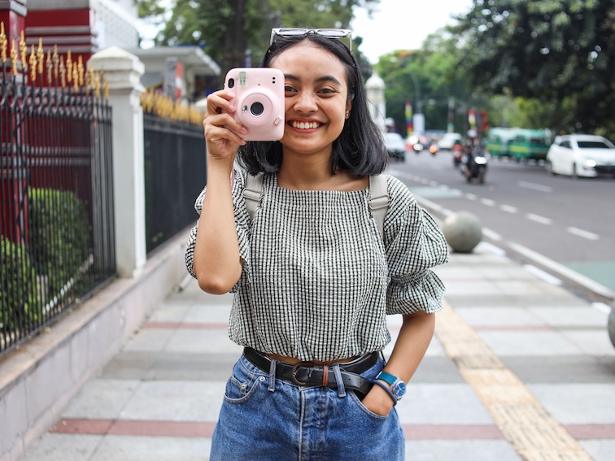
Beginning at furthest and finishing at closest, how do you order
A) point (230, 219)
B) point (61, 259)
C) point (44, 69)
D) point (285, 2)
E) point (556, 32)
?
point (556, 32)
point (285, 2)
point (44, 69)
point (61, 259)
point (230, 219)

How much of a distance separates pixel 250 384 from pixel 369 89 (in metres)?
27.2

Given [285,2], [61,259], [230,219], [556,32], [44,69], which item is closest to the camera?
[230,219]

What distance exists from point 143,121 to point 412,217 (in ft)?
19.4

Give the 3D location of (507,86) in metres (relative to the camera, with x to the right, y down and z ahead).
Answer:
(7.93, -5.72, 32.29)

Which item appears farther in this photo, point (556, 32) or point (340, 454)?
point (556, 32)

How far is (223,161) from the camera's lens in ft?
5.92

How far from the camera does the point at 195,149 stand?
37.9 ft

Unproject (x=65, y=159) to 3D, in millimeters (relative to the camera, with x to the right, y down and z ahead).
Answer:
(-1669, -488, 5579)

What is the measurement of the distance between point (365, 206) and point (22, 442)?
2.69 m

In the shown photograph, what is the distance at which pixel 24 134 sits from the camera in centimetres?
485

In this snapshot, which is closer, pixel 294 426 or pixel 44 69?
pixel 294 426

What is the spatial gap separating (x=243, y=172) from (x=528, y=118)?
49.1 meters

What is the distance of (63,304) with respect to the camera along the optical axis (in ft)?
17.4

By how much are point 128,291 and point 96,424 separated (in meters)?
2.04

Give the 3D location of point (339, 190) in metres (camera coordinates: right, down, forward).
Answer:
(0.08, -0.10, 1.98)

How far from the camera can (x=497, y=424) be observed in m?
4.45

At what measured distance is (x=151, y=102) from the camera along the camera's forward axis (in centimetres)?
798

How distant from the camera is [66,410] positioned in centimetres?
459

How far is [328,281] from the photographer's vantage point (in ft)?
6.11

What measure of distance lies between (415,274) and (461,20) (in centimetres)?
3183

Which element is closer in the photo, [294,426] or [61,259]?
[294,426]

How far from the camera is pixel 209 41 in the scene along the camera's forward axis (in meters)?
24.4
